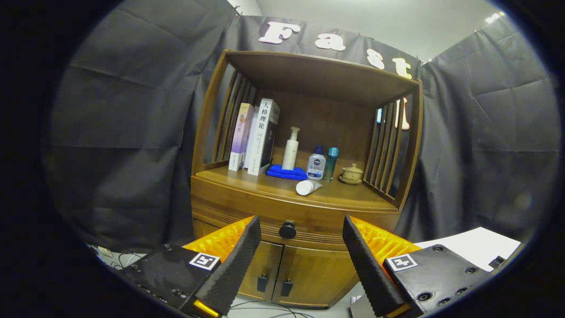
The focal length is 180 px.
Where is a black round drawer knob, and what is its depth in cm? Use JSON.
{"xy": [287, 231], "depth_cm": 33.0}
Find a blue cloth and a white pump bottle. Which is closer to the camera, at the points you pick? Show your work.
Blue cloth: at (292, 175), depth ≈ 56.6 cm
White pump bottle: at (292, 143), depth ≈ 62.4 cm
Comparison: 56.6 < 62.4
Answer: blue cloth
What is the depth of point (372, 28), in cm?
144.2
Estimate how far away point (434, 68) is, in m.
1.165
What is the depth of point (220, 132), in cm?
49.2
